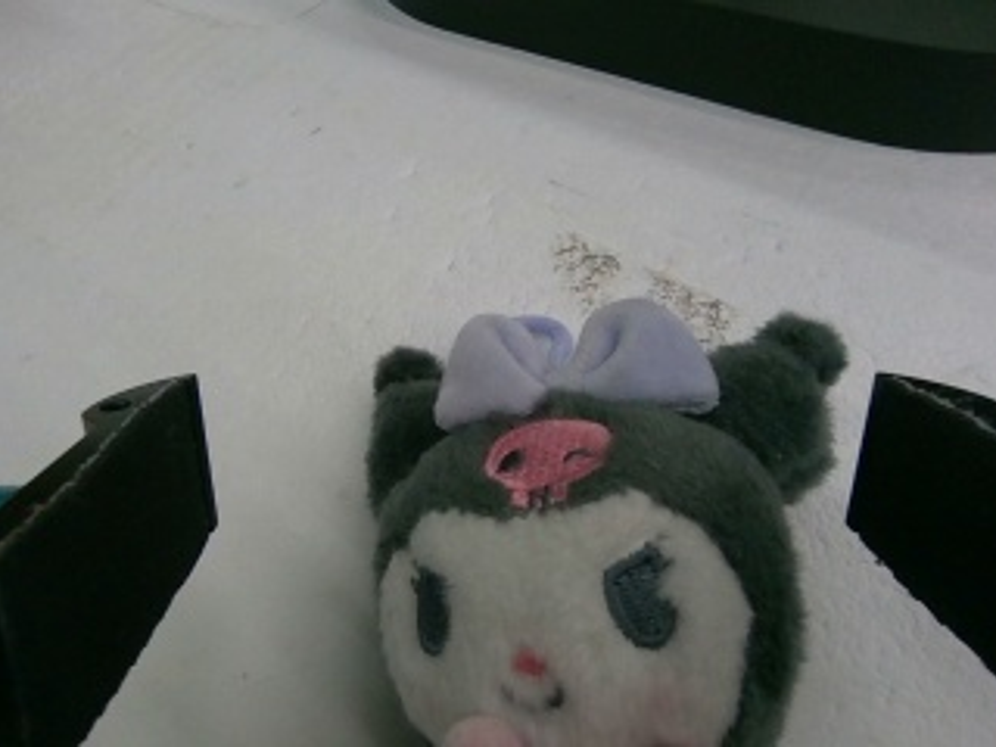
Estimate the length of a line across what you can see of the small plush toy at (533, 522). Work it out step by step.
True size ~ 5.9 cm
Endpoints: (378, 522), (785, 522)
Size in pixels = 785 - 378 = 407 px
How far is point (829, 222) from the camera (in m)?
0.182
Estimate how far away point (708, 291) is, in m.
0.173
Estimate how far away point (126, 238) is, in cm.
20.8
